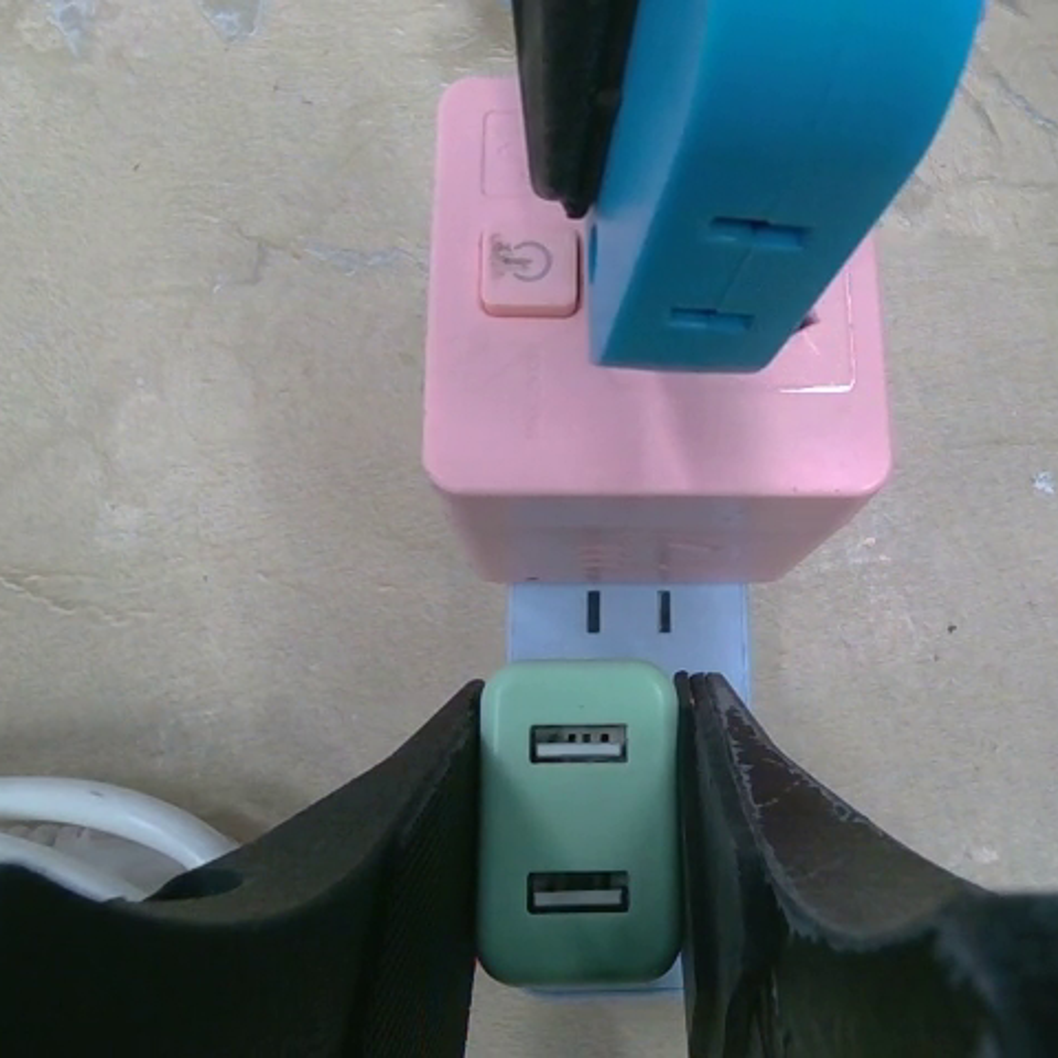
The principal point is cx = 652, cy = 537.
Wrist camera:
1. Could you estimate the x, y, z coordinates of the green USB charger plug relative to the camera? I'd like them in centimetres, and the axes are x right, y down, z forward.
(-0.9, 4.1, 11.7)
